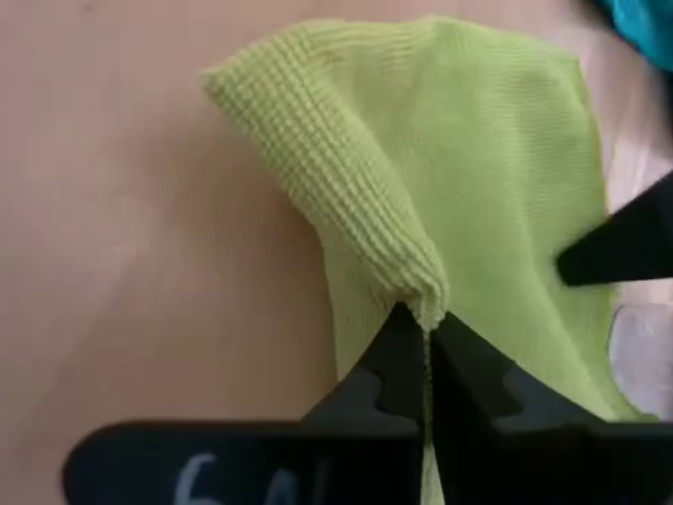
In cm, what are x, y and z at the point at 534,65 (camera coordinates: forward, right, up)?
(15.8, 7.1, 6.7)

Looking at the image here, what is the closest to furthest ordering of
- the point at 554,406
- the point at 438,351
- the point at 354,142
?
the point at 554,406, the point at 438,351, the point at 354,142

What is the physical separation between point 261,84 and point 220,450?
0.269 ft

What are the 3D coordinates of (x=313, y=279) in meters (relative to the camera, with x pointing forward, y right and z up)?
(0.138, -0.007, -0.008)

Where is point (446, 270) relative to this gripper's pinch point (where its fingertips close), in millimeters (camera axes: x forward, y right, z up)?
(28, 16, 14)

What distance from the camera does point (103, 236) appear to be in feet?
0.346

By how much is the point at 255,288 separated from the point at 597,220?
129 mm

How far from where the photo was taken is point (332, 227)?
10.5cm

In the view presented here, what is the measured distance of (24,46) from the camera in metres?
0.097

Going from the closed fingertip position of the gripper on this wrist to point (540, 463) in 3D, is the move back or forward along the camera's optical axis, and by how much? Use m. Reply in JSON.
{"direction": "back", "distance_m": 0.068}

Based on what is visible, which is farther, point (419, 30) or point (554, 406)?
point (419, 30)

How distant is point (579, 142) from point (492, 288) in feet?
0.234

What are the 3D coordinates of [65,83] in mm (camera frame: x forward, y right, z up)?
(101, -58, 36)

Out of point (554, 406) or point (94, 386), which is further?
point (94, 386)

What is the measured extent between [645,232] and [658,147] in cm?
22.5

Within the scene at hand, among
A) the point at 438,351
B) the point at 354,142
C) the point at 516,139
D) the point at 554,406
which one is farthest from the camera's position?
the point at 516,139

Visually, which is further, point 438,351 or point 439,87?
point 439,87

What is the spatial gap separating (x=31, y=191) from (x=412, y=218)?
82mm

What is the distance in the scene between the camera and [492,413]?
2.33 inches

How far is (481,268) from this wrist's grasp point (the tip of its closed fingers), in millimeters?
45

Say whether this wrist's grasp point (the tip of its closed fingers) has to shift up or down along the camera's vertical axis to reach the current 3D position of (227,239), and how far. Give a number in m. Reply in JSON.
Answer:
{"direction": "up", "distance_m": 0.023}

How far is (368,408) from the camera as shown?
6.2cm

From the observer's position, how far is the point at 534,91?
15.7 centimetres

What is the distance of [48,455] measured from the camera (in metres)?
0.099

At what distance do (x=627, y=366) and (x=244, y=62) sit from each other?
28.9 centimetres

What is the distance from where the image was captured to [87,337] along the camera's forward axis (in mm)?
103

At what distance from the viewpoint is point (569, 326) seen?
0.532ft
